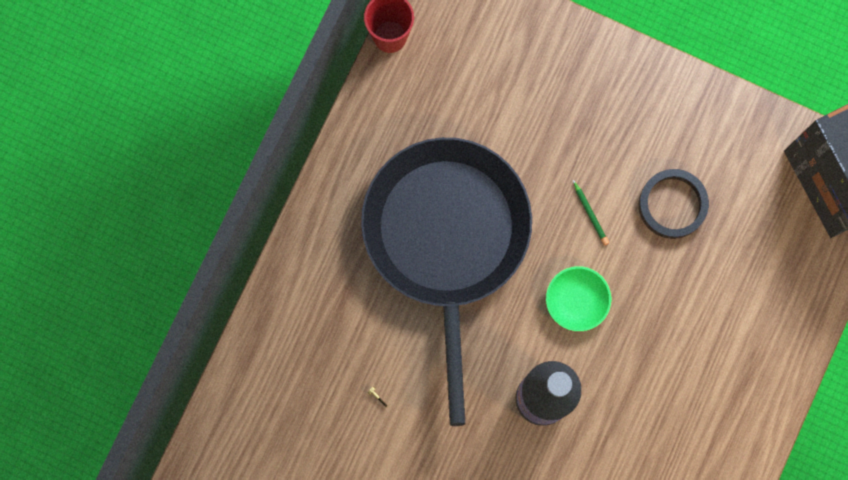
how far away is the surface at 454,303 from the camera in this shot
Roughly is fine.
Maybe 249 cm.

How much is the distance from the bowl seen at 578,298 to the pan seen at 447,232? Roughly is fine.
Straight line: 21 cm.

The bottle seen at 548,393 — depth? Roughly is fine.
Around 226 cm.

